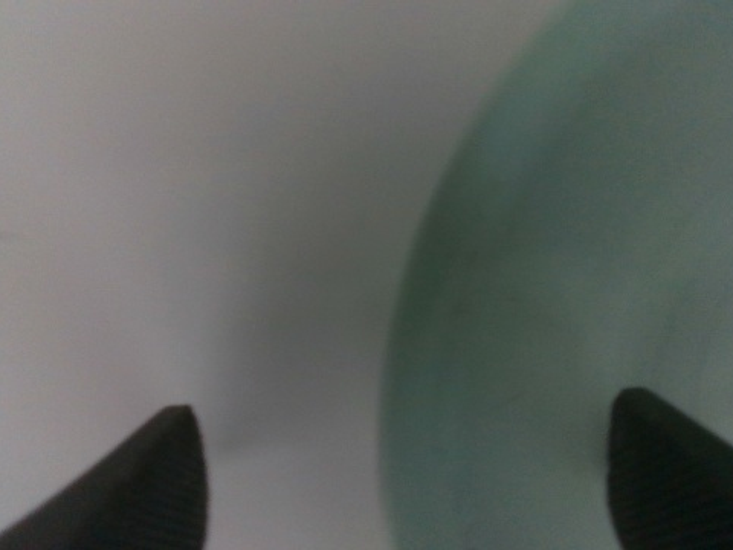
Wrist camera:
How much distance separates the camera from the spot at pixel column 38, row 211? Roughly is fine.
13 cm
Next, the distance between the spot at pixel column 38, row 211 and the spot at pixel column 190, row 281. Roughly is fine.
3 cm
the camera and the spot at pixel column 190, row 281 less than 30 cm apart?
yes
